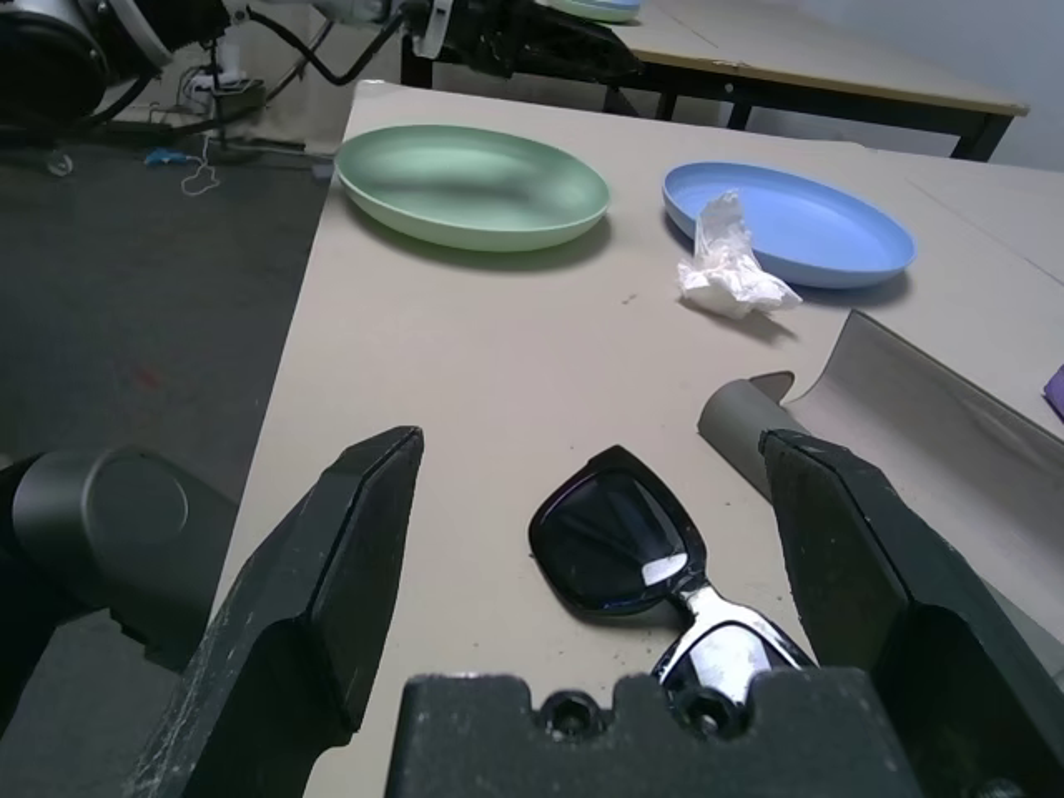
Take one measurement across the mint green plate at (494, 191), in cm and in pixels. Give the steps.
Actual size: about 18.0 cm
Edge pixels: (337, 172), (608, 206)
Size in pixels = sqrt((608 - 337)^2 + (206 - 172)^2) = 273 px
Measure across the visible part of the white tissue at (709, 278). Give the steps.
Actual size: about 5.0 cm
Edge pixels: (682, 295), (752, 254)
Size in pixels = sqrt((752 - 682)^2 + (295 - 254)^2) = 81 px
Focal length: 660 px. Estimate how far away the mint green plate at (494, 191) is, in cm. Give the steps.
Distance = focal length * actual size / size in pixels = 660 * 18.0 / 273 = 43.5 cm
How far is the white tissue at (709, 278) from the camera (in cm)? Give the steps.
Distance = focal length * actual size / size in pixels = 660 * 5.0 / 81 = 40.7 cm
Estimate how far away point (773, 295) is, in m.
0.364
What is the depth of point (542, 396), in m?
0.296
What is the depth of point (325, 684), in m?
0.083
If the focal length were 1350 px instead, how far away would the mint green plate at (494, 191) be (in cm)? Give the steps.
Distance = focal length * actual size / size in pixels = 1350 * 18.0 / 273 = 89.0 cm
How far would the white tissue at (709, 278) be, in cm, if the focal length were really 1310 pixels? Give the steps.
Distance = focal length * actual size / size in pixels = 1310 * 5.0 / 81 = 80.9 cm
